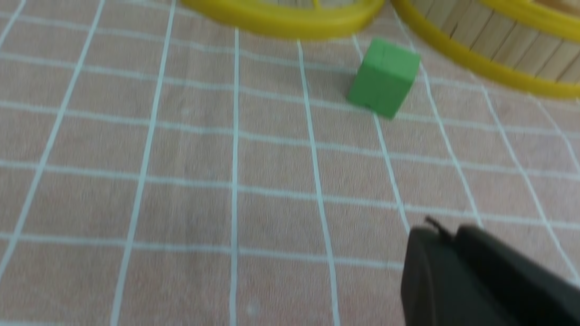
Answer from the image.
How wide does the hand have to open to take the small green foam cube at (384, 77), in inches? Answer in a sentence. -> The small green foam cube at (384, 77) is roughly 1.4 inches across.
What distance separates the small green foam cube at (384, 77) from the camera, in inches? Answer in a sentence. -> From the look of it, the small green foam cube at (384, 77) is 12.4 inches from the camera.
